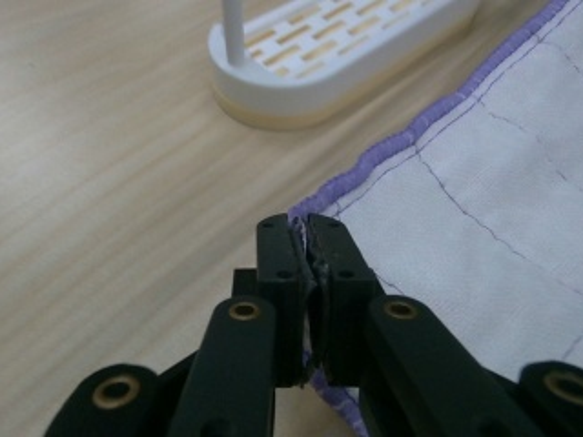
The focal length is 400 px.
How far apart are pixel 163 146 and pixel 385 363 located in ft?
0.463

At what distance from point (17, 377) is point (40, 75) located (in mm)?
154

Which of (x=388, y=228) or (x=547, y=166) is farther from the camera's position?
(x=547, y=166)

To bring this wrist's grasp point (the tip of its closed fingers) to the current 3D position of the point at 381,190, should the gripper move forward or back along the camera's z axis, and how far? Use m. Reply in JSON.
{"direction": "forward", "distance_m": 0.035}

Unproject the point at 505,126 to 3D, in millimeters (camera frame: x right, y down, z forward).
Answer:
(89, -38, 170)

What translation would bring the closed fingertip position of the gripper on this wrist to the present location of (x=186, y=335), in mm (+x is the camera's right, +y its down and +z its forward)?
(-37, 31, 15)

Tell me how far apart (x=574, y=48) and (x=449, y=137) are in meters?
0.075

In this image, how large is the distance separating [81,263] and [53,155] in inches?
2.32

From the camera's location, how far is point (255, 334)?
6.5 centimetres

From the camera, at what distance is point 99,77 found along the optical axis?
0.645 feet

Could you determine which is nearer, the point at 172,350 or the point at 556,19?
the point at 172,350

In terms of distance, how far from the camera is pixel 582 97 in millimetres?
176

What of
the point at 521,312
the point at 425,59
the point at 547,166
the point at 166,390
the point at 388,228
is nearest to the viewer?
the point at 166,390

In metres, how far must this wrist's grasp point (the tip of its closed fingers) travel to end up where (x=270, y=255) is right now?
0.027

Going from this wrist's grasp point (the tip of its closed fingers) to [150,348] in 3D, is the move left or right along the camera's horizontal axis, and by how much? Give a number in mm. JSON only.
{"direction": "left", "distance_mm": 48}

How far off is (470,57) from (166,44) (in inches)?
6.30

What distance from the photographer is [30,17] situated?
0.738 ft

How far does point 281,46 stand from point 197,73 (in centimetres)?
4.5

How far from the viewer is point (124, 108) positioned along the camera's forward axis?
0.185 metres

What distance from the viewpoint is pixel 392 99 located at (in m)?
0.190

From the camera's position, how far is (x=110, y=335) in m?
0.128

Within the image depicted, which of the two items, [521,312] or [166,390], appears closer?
[166,390]

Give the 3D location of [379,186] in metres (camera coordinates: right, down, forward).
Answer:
(0.033, -0.012, 0.150)

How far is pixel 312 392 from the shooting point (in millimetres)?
105

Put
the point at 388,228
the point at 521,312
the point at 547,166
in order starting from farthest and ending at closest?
the point at 547,166 > the point at 388,228 > the point at 521,312

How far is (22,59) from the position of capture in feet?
0.670

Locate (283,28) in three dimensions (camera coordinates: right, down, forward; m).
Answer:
(-0.004, -0.096, 0.200)
